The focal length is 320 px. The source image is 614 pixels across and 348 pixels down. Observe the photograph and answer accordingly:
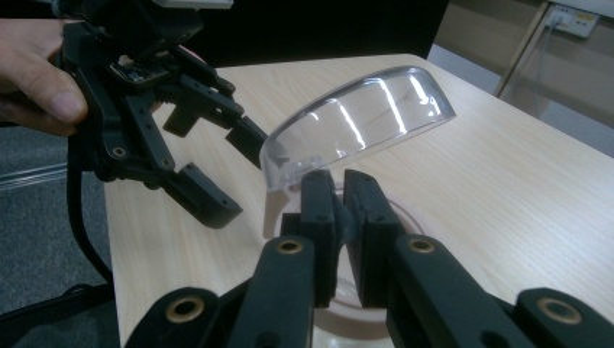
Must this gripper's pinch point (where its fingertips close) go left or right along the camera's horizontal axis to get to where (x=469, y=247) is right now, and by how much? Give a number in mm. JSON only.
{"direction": "right", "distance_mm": 133}

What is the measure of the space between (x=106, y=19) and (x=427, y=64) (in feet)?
1.945

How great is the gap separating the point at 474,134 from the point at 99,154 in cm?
43.0

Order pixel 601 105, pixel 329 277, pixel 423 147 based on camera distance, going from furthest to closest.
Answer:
pixel 601 105 > pixel 423 147 > pixel 329 277

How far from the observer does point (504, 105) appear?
0.511 metres

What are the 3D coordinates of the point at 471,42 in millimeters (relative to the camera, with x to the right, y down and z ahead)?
(894, -712, 1681)

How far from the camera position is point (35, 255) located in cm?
88.6

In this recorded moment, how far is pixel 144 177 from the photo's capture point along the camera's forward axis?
0.534 feet

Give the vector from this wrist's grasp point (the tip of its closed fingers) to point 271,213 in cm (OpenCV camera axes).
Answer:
(-3.1, 1.7, 8.9)

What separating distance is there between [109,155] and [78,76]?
0.045 metres

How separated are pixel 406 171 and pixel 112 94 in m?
0.280

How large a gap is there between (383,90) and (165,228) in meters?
0.218

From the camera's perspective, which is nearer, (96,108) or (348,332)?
(348,332)

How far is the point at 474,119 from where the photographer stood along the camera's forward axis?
0.457 meters

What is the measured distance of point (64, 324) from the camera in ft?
0.957

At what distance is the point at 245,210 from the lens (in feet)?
0.903

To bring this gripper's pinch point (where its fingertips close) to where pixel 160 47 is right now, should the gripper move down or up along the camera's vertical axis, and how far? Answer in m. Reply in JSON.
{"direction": "up", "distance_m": 0.079}

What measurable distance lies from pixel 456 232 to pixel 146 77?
272 millimetres

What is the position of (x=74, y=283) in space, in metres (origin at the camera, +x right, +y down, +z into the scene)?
(-0.621, 0.292, 0.838)

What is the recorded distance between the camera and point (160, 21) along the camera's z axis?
15.9 cm

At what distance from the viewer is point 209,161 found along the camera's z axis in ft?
1.039

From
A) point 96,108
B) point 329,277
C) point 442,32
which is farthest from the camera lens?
point 442,32

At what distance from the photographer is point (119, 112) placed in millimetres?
173

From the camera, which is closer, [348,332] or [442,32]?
[348,332]

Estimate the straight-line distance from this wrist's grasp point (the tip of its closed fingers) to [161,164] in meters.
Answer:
0.099

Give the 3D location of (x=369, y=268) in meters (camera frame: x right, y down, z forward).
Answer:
(0.016, 0.023, 0.078)

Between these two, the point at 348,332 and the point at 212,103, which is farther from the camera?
the point at 212,103
